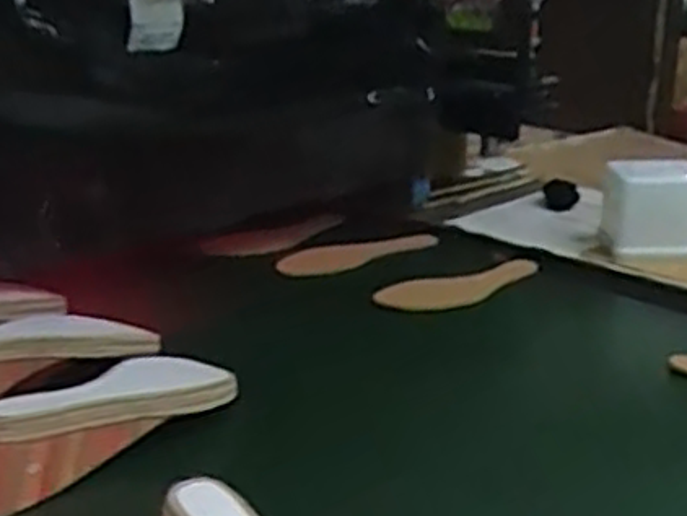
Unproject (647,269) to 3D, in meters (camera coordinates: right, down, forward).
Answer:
(0.366, 0.014, 1.168)

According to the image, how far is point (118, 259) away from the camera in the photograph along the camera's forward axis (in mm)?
1084

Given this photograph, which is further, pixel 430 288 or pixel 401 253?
pixel 401 253

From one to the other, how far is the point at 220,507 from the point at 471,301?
598mm

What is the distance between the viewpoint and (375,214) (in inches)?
54.59

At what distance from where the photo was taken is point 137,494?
0.731 metres

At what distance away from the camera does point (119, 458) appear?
73.5 centimetres

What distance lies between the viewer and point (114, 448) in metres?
0.733

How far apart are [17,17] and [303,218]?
1.661 feet

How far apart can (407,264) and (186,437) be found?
0.503 metres

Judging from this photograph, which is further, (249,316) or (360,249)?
(360,249)

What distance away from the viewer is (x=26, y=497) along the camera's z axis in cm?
69.1

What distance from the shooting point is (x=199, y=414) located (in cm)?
78.5

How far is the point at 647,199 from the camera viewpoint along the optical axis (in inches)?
46.08

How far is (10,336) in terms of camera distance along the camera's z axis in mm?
868

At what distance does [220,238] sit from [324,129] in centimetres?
19.8

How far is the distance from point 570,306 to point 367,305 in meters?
0.232

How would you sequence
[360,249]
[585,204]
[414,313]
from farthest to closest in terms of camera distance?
[585,204] → [360,249] → [414,313]

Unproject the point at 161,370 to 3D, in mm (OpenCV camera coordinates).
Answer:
(-156, 97, 851)

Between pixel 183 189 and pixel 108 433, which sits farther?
pixel 183 189

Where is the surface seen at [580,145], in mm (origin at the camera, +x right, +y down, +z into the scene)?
(572, -271, 2341)

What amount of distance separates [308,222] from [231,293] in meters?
0.215

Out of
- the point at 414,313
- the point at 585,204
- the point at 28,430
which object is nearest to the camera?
the point at 28,430
